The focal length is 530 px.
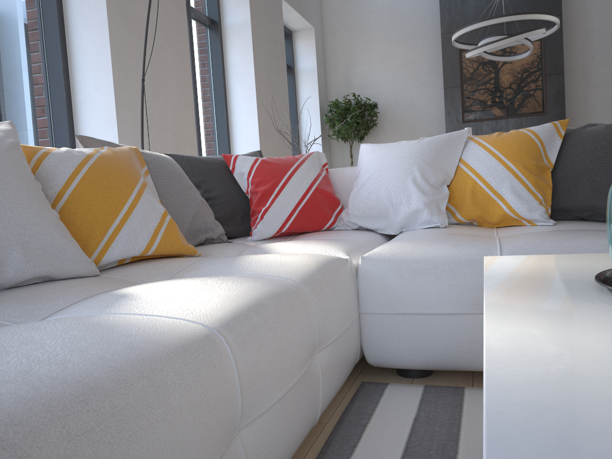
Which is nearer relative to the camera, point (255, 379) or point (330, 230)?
point (255, 379)

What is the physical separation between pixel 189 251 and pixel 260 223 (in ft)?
1.98

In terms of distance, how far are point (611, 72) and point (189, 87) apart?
563 centimetres

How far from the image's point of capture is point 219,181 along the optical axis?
2.37m

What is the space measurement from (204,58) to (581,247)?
188 inches

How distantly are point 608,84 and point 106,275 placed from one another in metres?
7.39

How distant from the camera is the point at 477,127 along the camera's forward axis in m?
7.17

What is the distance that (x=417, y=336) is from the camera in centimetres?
157

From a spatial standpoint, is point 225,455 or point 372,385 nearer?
point 225,455

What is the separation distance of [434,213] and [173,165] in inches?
40.6

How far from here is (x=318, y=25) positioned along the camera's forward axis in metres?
7.84

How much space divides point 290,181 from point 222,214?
33cm

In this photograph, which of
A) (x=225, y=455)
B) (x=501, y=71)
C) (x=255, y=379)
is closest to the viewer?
(x=225, y=455)

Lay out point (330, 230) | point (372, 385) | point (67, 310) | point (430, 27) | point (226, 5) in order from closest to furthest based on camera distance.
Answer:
point (67, 310), point (372, 385), point (330, 230), point (226, 5), point (430, 27)

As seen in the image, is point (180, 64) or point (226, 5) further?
point (226, 5)

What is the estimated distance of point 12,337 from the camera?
2.35ft

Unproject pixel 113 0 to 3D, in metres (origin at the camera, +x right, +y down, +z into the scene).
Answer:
(-1.25, -1.48, 3.43)

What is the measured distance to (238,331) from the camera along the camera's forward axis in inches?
34.6

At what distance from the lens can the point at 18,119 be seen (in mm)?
3254

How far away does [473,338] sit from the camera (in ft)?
4.98

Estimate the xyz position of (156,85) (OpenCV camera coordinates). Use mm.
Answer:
(-1086, -1047, 3844)

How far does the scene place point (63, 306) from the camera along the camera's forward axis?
3.48 ft

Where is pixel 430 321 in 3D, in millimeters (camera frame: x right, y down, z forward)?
(364, 270, 1548)
